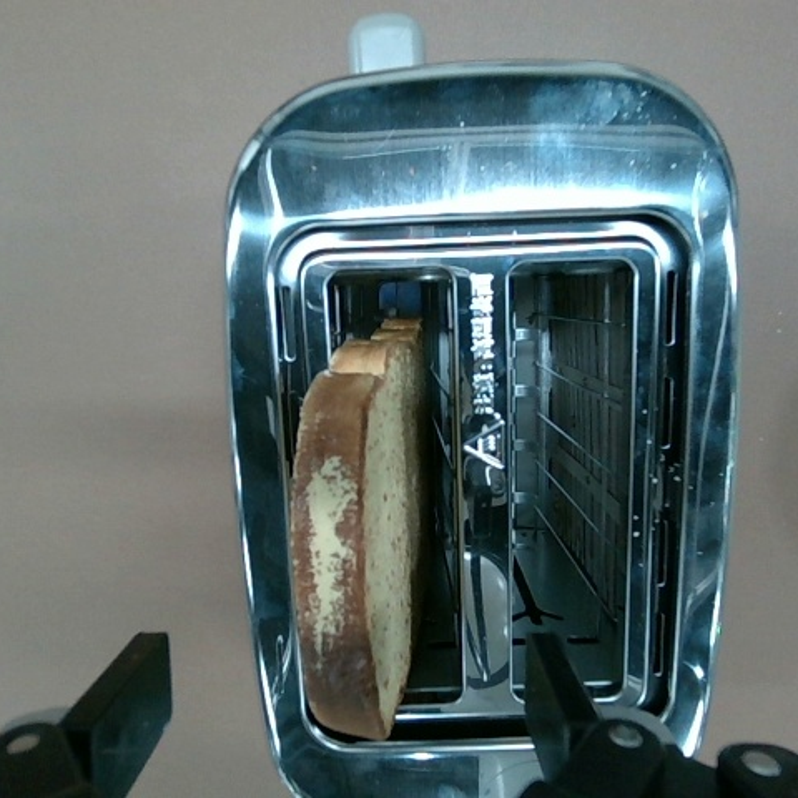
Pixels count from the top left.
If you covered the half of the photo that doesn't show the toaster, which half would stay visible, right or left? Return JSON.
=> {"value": "right"}
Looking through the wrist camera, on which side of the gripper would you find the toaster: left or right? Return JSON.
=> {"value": "right"}
